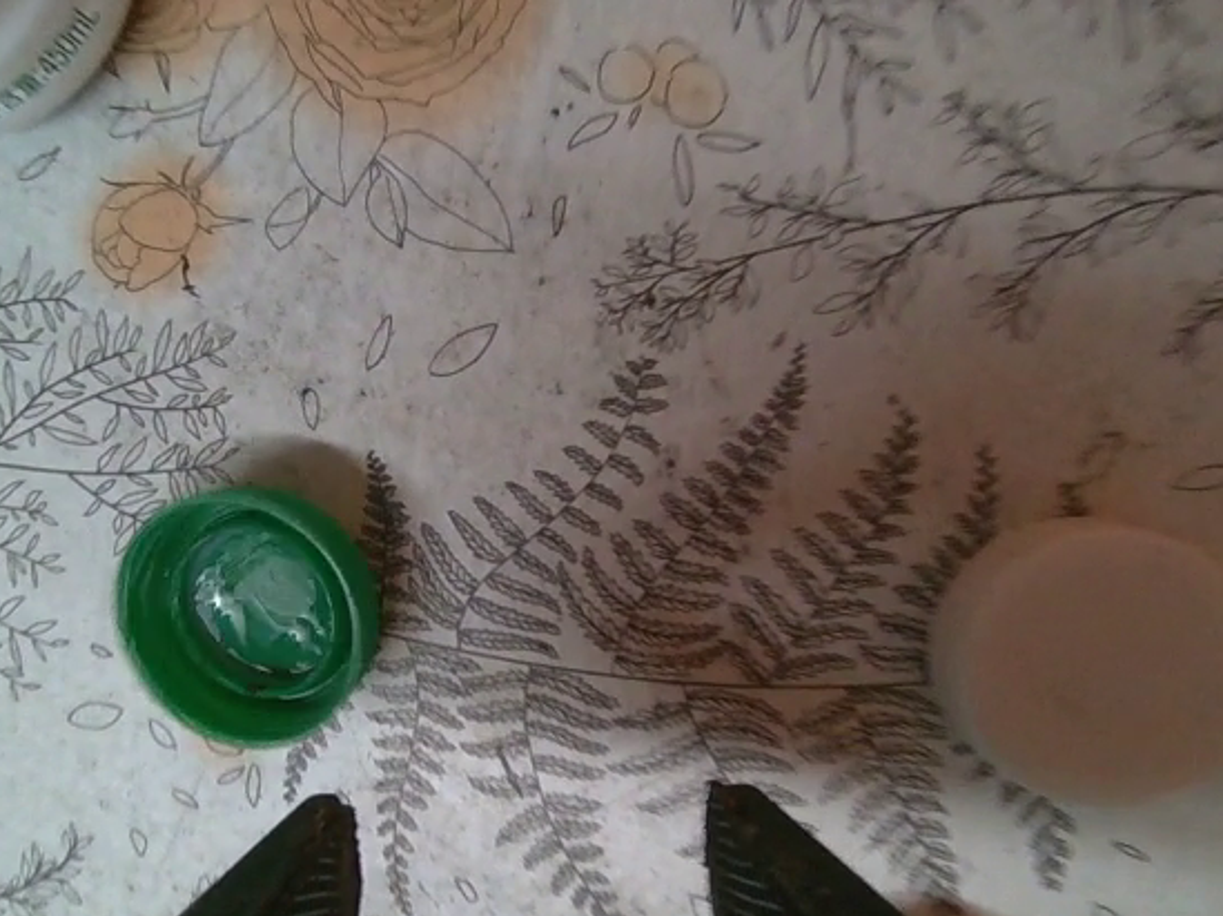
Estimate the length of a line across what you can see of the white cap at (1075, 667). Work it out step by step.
Physical span ≈ 3.9 cm
Edge pixels: (1075, 518), (1075, 798)
Apparent span = 798 - 518 = 280 px
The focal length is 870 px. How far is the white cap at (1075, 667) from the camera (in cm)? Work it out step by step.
Depth = focal length · physical span / apparent span = 870 · 3.9 / 280 = 12.1 cm
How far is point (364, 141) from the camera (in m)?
0.13
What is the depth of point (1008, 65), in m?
0.12
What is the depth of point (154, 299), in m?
0.14
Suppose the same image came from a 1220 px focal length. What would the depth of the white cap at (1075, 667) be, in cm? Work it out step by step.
Depth = focal length · physical span / apparent span = 1220 · 3.9 / 280 = 17.0 cm
